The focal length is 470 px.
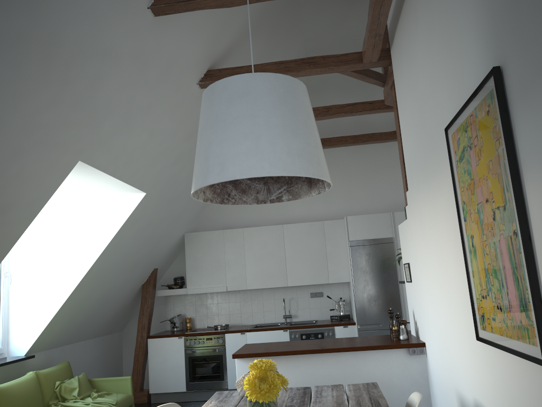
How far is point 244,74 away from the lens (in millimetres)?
2150

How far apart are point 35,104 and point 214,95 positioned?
147 centimetres

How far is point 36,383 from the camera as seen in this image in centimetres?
459

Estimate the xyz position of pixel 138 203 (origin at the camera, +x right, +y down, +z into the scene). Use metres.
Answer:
(-1.45, 0.00, 5.14)

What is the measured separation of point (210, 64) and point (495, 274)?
11.2ft

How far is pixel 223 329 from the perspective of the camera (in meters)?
6.77

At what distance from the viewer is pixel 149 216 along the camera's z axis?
5602 millimetres

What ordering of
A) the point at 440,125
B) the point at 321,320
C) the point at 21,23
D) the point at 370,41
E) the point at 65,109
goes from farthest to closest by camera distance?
the point at 321,320
the point at 370,41
the point at 65,109
the point at 440,125
the point at 21,23

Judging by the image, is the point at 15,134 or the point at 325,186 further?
the point at 15,134

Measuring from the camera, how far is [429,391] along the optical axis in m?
3.99

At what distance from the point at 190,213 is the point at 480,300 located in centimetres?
495

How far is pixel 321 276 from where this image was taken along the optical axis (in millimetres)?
6768

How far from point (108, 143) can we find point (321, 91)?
454cm

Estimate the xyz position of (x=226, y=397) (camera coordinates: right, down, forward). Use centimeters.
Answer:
(-30, 130, 314)

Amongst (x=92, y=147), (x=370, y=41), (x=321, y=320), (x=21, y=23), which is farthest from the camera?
(x=321, y=320)

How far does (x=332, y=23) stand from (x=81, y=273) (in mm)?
4315

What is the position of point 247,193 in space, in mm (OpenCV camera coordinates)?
(-133, -55, 2652)

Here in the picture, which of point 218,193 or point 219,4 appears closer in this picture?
point 218,193

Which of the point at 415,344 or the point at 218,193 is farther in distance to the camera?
the point at 415,344

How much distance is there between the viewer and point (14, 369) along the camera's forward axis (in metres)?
4.84

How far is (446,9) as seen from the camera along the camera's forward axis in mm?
2580

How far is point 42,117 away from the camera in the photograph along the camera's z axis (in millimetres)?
3111

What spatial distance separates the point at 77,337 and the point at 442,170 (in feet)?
16.5
